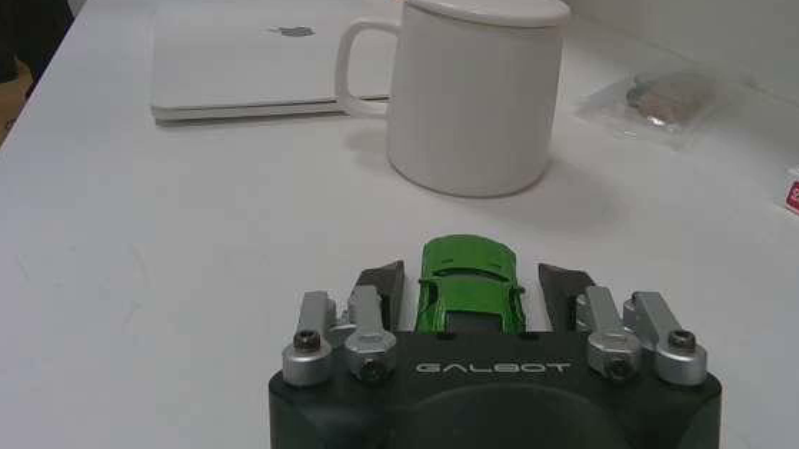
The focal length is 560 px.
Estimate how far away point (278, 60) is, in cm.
42.0
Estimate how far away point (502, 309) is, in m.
0.185
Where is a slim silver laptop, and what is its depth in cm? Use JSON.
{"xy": [269, 59], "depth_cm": 42.1}
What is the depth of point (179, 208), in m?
0.255
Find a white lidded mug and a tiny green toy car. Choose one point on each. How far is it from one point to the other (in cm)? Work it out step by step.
White lidded mug: pixel (475, 87), depth ≈ 26.6 cm
Tiny green toy car: pixel (470, 285), depth ≈ 19.4 cm
Difference in the image plane ≈ 7.7 cm
Depth difference = 26.6 − 19.4 = 7.2 cm
Distance = √(difference in the image plane² + depth difference²) = √(7.7² + 7.2²) = 10.5 cm
